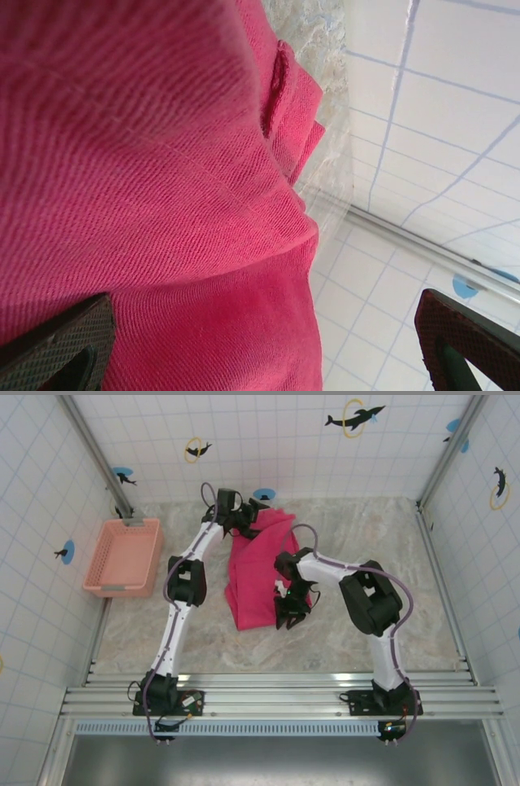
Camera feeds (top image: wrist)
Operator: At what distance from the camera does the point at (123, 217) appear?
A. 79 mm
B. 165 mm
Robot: A
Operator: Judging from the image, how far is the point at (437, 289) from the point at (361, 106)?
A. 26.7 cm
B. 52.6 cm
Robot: B
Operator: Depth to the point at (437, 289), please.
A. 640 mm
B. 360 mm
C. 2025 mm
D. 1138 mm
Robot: A
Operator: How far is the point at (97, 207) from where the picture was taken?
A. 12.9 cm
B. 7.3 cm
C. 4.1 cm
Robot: B
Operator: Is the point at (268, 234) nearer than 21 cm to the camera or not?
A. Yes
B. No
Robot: A
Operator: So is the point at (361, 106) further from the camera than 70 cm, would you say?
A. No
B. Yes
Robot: A
